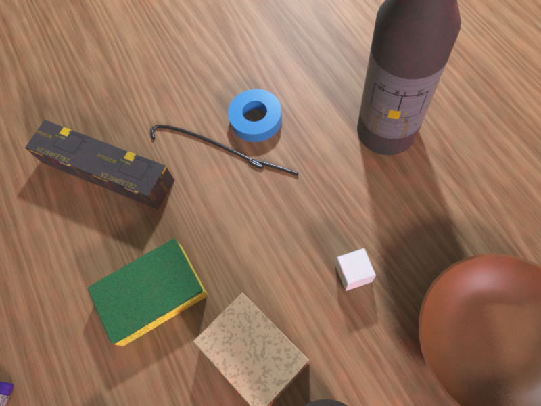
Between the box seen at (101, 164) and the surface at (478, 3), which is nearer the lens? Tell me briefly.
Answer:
The box seen at (101, 164), I think.
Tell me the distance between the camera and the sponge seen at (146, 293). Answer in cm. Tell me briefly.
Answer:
The sponge seen at (146, 293) sits about 50.8cm away.
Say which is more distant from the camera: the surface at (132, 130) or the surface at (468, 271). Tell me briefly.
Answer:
The surface at (132, 130) is further.
